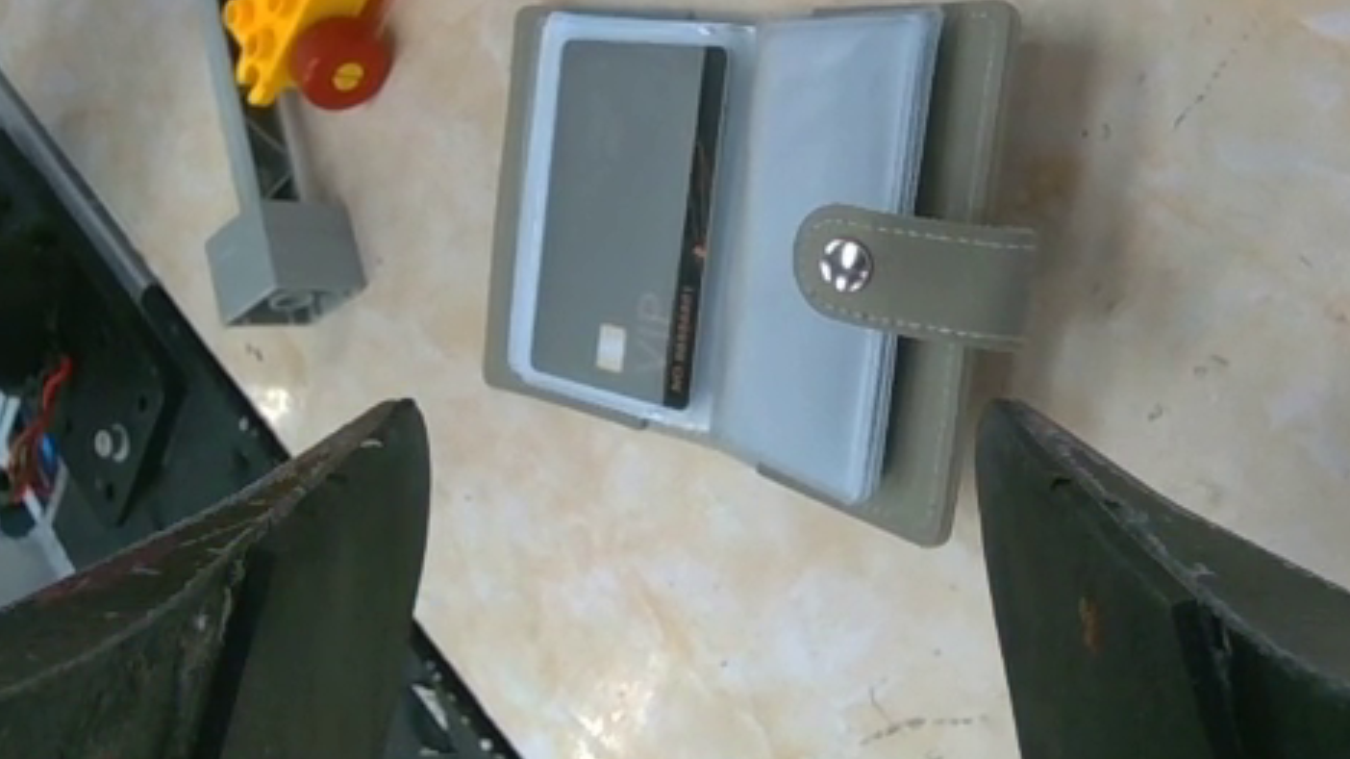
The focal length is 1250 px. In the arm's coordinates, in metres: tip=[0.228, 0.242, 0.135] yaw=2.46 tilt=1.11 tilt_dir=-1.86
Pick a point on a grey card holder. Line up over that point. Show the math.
Grey card holder: pixel (866, 284)
Spot straight below the gripper: (1087, 408)
Gap right in the picture ≈ -0.020 m
Gap up in the picture ≈ 0.022 m
Picture right, in the arm's axes = (cos(yaw), sin(yaw)) = (cos(2.46), sin(2.46)) = (-0.777, 0.630)
Picture up, in the arm's axes = (-sin(yaw), cos(yaw)) = (-0.630, -0.777)
Move = gap right · picture right + gap up · picture up = -0.020 · (-0.777, 0.630) + 0.022 · (-0.630, -0.777) = (0.002, -0.030) m
Target = tip + move = (0.228, 0.242) + (0.002, -0.030) = (0.230, 0.212) m
Length of the move = √(0.002² + (-0.030)²) = 0.030 m
Lined up before moving (within 0.02 m)? 0.030 ≥ 0.02, so no
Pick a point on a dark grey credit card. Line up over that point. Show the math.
Dark grey credit card: pixel (638, 90)
Spot straight below the gripper: (1087, 408)
Gap right in the picture ≈ -0.103 m
Gap up in the picture ≈ 0.075 m
Picture right, in the arm's axes = (cos(yaw), sin(yaw)) = (cos(2.46), sin(2.46)) = (-0.777, 0.630)
Picture up, in the arm's axes = (-sin(yaw), cos(yaw)) = (-0.630, -0.777)
Move = gap right · picture right + gap up · picture up = -0.103 · (-0.777, 0.630) + 0.075 · (-0.630, -0.777) = (0.033, -0.123) m
Target = tip + move = (0.228, 0.242) + (0.033, -0.123) = (0.261, 0.119) m
Length of the move = √(0.033² + (-0.123)²) = 0.127 m
Lined up before moving (within 0.02 m)? 0.127 ≥ 0.02, so no
